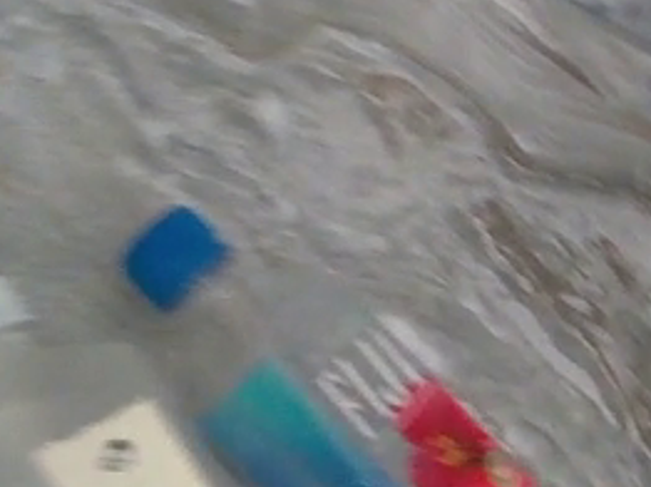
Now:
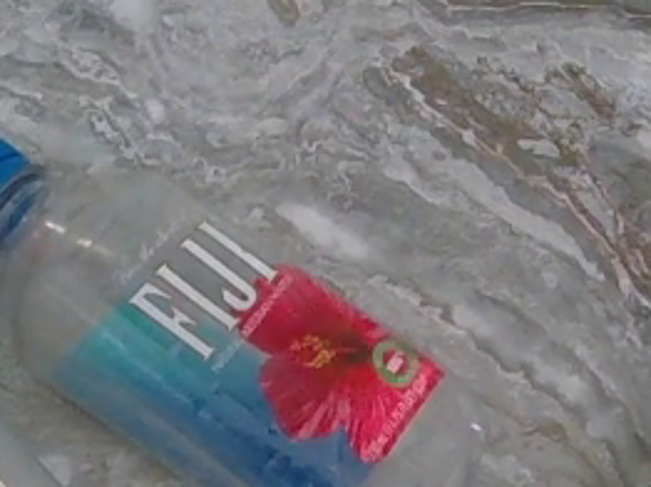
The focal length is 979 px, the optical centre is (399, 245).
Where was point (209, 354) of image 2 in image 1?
[373, 438]
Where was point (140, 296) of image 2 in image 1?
[320, 380]
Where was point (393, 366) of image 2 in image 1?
[498, 472]
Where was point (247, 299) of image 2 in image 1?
[402, 398]
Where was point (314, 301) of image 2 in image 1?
[449, 410]
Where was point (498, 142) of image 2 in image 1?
[546, 292]
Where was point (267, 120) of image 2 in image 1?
[372, 237]
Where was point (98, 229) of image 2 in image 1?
[297, 318]
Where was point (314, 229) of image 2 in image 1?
[403, 339]
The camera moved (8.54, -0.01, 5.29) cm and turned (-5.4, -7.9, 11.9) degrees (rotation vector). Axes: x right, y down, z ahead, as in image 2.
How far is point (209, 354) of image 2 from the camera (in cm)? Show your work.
Same point in image 1: (373, 438)
Lens distortion: small
With the camera's turn undone = (373, 438) rotated by (5.4, 7.9, -11.9) degrees = (538, 333)
Parallax in x = 538 − 209 = 329 px
Pixels from centre = 538 − 399 = 139 px
Depth = (focal length × move right − pixels from centre × move ahead) / parallax = (979 × 8.54 − 139 × 5.29) / 329 = (8360.66 − 735.31) / 329 = 7625.35 / 329 = 23.2 cm
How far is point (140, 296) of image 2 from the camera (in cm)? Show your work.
Same point in image 1: (320, 380)
Lens distortion: small
With the camera's turn undone = (320, 380) rotated by (5.4, 7.9, -11.9) degrees = (474, 287)
Parallax in x = 474 − 140 = 334 px
Pixels from centre = 474 − 399 = 75 px
Depth = (focal length × move right − pixels from centre × move ahead) / parallax = (979 × 8.54 − 75 × 5.29) / 334 = (8360.66 − 396.75) / 334 = 7963.91 / 334 = 23.8 cm
